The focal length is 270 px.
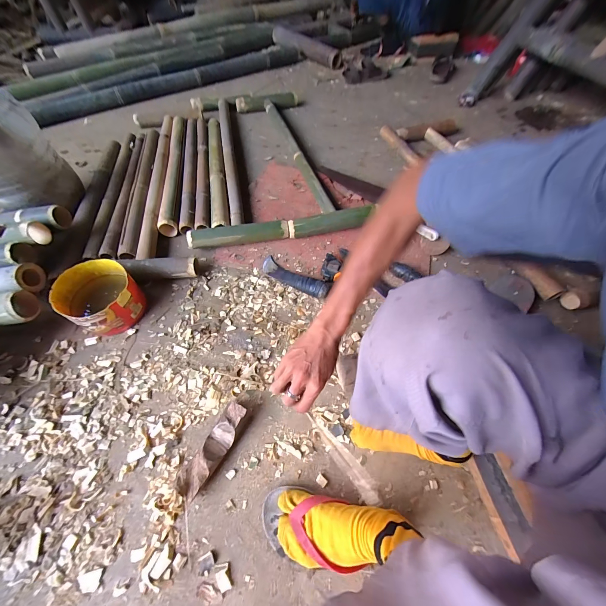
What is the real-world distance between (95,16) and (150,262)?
2124mm

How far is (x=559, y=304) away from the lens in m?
0.647

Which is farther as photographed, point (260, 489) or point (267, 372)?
point (267, 372)

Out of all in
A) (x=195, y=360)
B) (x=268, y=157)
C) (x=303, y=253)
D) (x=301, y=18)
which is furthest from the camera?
(x=301, y=18)

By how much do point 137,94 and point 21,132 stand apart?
810 mm

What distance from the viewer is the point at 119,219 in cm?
74.9

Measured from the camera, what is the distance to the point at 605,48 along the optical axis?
2.604 ft

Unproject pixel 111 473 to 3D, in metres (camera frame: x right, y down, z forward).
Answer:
(-0.336, 0.301, 0.479)

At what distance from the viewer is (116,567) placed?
16.30 inches

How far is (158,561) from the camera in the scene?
41.7 cm

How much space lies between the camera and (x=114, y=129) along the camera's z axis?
3.561 feet

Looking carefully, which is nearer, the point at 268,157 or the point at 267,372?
the point at 267,372

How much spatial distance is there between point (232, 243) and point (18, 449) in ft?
1.946

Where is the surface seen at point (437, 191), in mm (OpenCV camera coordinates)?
(142, -117, 286)

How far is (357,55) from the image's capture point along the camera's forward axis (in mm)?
1298

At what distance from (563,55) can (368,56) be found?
77.7cm

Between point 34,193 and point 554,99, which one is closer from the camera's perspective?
point 34,193

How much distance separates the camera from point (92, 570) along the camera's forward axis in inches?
16.14

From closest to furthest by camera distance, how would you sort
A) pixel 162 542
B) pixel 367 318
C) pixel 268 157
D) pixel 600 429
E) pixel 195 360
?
pixel 600 429 → pixel 162 542 → pixel 195 360 → pixel 367 318 → pixel 268 157

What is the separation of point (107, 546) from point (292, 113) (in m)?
1.428

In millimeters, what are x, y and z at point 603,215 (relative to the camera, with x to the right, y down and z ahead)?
(193, -56, 175)

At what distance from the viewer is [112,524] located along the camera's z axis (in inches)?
17.36

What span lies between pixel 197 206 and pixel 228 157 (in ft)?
0.897
